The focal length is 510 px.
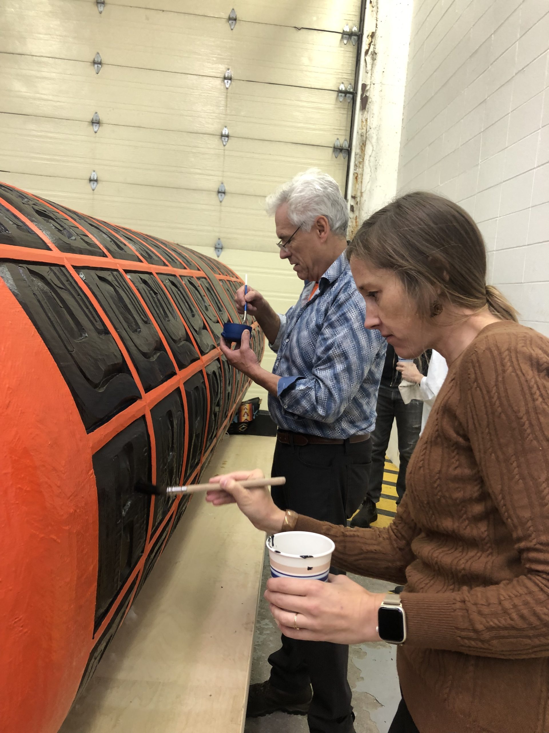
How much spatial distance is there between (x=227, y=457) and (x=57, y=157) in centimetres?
358

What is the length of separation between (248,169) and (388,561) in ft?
14.9

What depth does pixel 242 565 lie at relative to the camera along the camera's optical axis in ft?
5.58

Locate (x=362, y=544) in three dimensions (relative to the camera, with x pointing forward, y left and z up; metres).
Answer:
(1.01, -0.17, -0.35)

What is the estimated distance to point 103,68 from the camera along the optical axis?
15.4 feet

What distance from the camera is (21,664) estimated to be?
0.62 meters

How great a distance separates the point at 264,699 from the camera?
171 centimetres

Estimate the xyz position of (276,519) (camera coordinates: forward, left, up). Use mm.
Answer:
(1014, -4, -302)

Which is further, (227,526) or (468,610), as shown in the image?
(227,526)

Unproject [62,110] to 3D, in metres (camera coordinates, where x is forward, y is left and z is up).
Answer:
(4.70, 1.95, 2.34)

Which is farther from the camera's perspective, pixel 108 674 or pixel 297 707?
pixel 297 707

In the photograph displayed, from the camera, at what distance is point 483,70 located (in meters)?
3.00

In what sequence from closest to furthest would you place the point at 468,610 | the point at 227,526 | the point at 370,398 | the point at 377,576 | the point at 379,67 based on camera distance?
1. the point at 468,610
2. the point at 377,576
3. the point at 370,398
4. the point at 227,526
5. the point at 379,67

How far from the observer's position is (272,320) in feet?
6.78

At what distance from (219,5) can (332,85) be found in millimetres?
1257

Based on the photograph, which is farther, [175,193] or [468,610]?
[175,193]

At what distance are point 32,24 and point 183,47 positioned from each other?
135cm

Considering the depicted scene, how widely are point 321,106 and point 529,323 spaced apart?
135 inches

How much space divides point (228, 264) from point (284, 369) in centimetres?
346

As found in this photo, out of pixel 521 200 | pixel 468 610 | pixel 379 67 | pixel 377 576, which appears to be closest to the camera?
pixel 468 610

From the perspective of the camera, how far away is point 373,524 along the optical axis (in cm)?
326

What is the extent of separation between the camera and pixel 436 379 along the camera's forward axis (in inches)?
85.8

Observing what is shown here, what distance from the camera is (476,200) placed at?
9.93 ft
